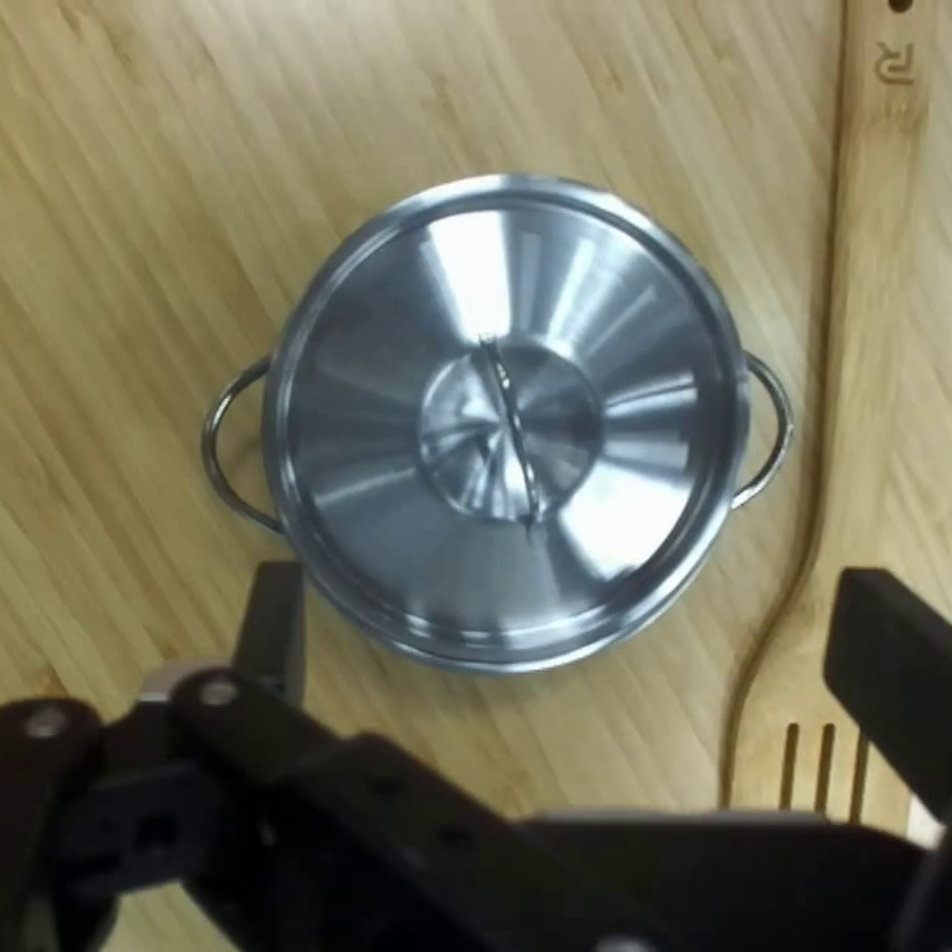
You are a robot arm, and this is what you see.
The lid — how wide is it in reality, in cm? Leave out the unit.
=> 11.8
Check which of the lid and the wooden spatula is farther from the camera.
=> wooden spatula
